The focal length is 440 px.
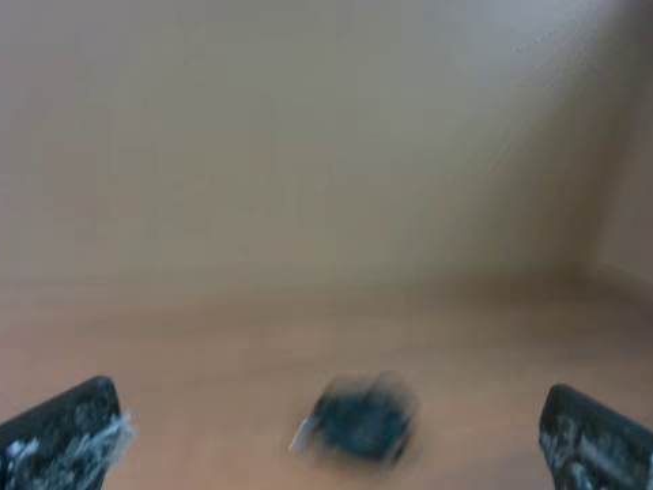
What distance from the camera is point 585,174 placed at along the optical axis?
0.86m

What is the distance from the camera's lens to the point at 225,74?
567 mm

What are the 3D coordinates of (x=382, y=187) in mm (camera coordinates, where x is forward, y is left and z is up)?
(711, -91, 93)

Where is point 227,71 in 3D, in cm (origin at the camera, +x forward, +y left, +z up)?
(56.7, 12.6, 22.2)

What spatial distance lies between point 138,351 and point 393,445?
0.26m

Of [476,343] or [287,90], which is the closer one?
[476,343]

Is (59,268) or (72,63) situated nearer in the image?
(72,63)

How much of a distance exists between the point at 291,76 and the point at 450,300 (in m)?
0.39

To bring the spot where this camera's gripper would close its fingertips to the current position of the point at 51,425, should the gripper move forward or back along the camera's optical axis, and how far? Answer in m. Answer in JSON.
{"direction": "back", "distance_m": 0.022}

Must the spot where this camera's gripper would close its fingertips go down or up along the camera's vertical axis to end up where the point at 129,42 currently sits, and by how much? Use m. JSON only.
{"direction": "up", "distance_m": 0.271}

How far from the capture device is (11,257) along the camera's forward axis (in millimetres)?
555

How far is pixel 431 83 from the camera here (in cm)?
67.5

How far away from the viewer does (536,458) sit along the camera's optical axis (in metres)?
0.38

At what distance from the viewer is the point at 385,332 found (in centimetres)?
54.2

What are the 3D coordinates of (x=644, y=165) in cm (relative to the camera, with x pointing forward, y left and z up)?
(90.6, -66.9, 16.8)

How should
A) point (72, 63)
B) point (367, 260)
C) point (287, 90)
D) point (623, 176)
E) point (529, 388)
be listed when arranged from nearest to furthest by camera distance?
1. point (529, 388)
2. point (72, 63)
3. point (287, 90)
4. point (367, 260)
5. point (623, 176)

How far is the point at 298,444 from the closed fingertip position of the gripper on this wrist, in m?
0.29

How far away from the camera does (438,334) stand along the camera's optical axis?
0.56 meters

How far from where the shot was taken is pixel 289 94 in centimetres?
60.5

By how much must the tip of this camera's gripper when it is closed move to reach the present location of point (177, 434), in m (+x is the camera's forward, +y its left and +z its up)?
(0.255, 0.119, -0.116)

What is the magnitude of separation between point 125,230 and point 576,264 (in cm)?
84.2

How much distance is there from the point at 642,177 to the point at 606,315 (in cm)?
41.2

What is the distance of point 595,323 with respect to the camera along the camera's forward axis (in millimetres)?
646

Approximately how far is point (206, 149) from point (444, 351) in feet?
1.31

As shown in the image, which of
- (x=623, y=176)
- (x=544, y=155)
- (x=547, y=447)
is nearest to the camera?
(x=547, y=447)

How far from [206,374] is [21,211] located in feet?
1.07

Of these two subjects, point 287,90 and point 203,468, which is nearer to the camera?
point 203,468
